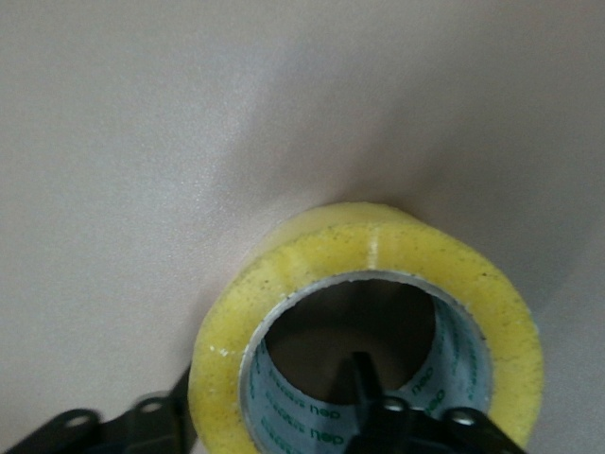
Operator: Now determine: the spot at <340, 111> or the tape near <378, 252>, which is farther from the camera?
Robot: spot at <340, 111>
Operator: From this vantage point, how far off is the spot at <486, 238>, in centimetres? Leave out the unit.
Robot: 15.1
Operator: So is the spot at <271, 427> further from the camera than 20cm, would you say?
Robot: no
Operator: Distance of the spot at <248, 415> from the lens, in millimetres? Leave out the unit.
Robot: 112
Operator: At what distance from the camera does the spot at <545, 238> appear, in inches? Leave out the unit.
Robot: 6.0
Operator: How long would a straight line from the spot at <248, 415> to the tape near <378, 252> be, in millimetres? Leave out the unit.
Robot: 64
